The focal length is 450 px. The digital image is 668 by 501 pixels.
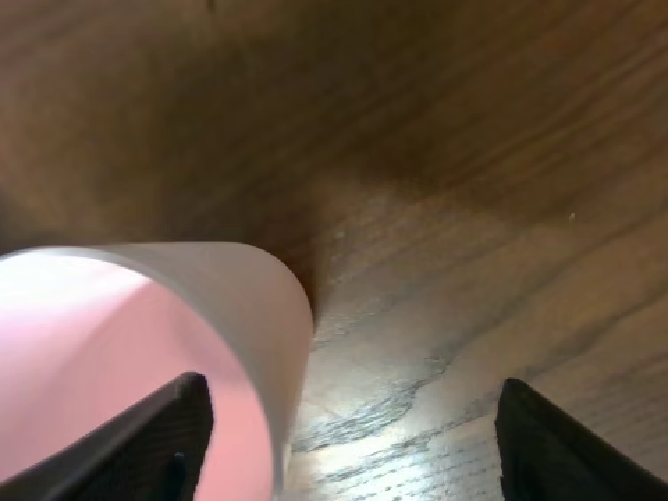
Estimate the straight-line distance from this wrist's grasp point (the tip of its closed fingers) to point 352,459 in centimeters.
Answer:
8.6

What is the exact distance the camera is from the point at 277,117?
6.02 inches

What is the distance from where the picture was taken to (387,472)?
16.7 cm

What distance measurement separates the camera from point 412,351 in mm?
159

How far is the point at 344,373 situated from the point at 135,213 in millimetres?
95

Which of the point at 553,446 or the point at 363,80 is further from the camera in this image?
the point at 363,80

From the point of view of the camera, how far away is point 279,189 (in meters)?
0.157

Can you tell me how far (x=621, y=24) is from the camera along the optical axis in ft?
0.437

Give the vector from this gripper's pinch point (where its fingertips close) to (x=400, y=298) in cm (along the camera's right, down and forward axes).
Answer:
(2.0, -1.8, 6.1)

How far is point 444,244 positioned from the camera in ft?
0.496

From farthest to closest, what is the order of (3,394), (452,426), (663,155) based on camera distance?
(452,426), (663,155), (3,394)

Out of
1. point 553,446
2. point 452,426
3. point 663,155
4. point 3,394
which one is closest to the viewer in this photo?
point 553,446

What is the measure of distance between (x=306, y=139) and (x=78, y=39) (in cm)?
8.8

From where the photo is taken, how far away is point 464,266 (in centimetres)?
15.1

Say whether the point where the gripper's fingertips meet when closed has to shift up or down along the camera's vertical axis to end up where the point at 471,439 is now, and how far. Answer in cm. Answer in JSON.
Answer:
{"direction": "down", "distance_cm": 3.3}

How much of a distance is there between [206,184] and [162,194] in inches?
0.68

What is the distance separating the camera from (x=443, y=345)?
157 millimetres

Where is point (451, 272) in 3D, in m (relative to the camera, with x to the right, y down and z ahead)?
(0.040, 0.007, 0.152)

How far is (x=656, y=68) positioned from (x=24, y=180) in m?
0.219

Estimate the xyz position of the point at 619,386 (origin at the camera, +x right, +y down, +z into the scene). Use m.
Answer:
(0.098, 0.046, 0.150)

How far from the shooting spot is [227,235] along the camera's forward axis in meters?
0.162

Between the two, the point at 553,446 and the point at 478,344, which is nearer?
the point at 553,446

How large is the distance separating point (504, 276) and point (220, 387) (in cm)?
10.3

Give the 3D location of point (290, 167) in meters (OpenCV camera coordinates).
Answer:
(-0.015, -0.028, 0.155)

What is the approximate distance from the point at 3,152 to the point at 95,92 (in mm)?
44

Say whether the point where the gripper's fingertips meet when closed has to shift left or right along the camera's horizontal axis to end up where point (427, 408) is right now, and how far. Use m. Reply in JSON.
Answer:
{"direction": "right", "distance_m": 0.031}

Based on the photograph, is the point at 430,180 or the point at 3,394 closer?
the point at 3,394
